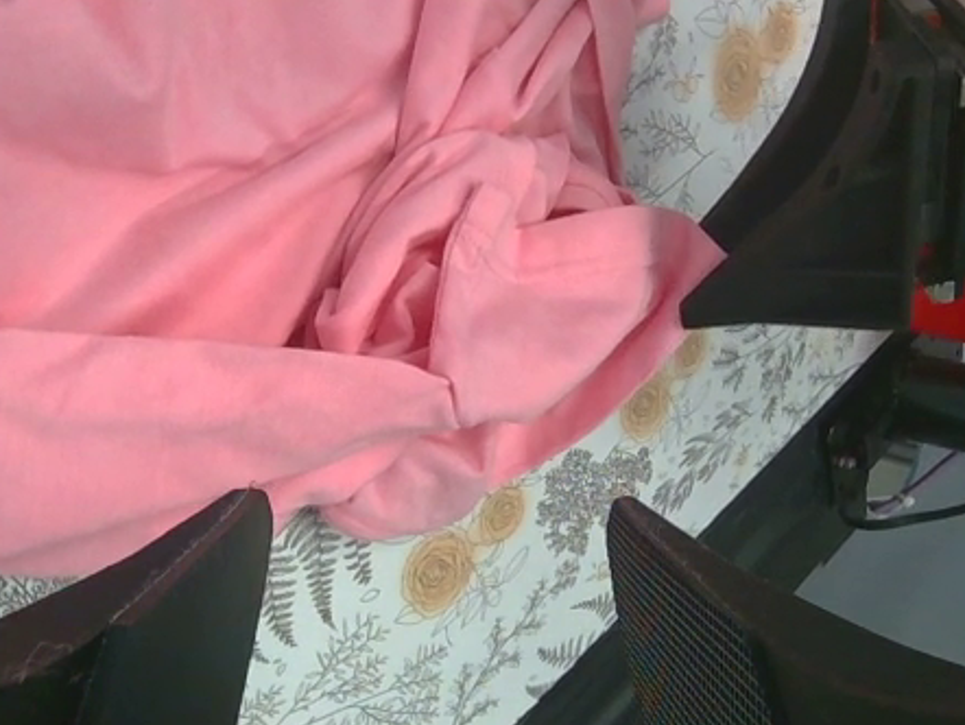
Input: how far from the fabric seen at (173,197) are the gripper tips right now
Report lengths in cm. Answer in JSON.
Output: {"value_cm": 16.3}
